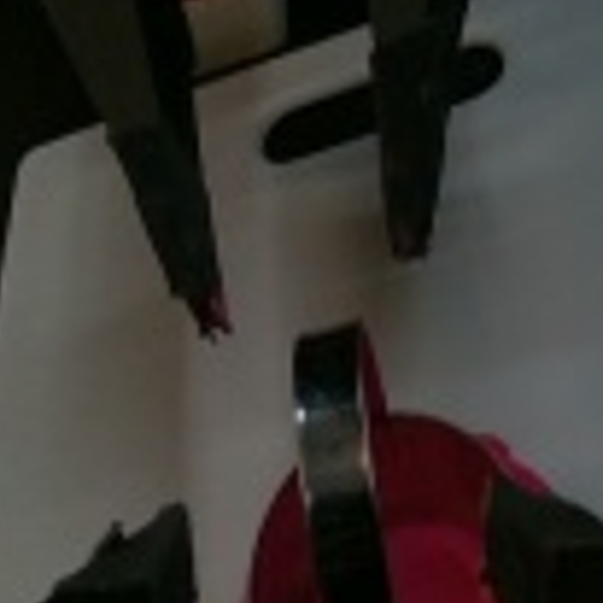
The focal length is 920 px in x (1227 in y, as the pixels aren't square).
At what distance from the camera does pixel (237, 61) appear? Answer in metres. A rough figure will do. 0.37
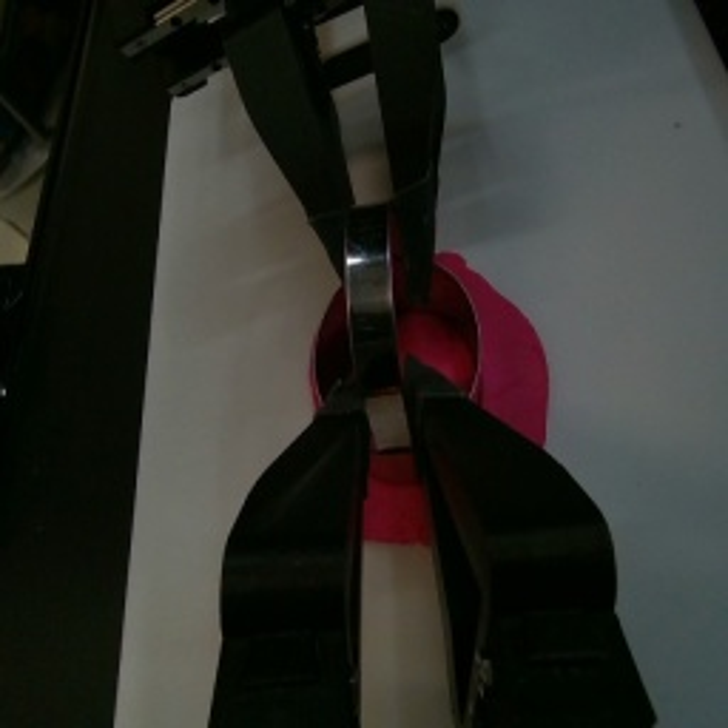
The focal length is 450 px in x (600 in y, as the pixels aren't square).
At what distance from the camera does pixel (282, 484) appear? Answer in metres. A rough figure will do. 0.09
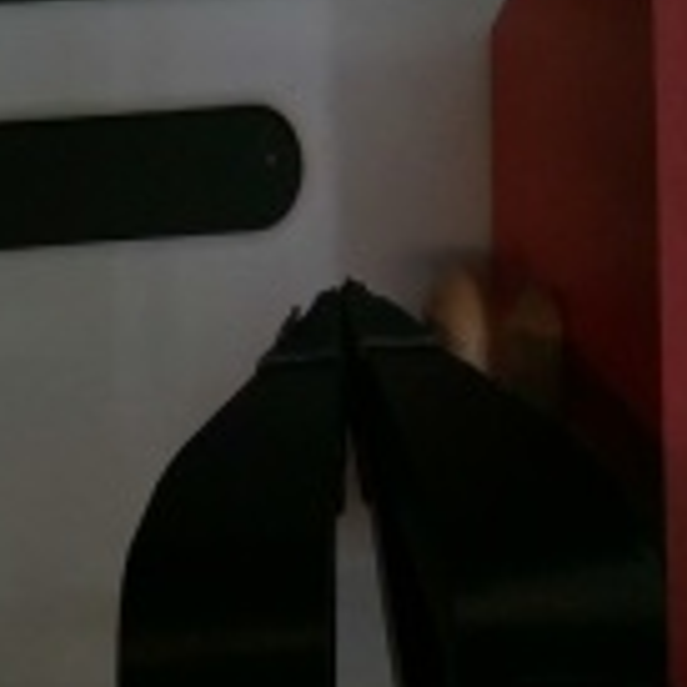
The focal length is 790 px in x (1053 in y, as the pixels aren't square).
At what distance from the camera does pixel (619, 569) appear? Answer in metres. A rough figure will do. 0.07
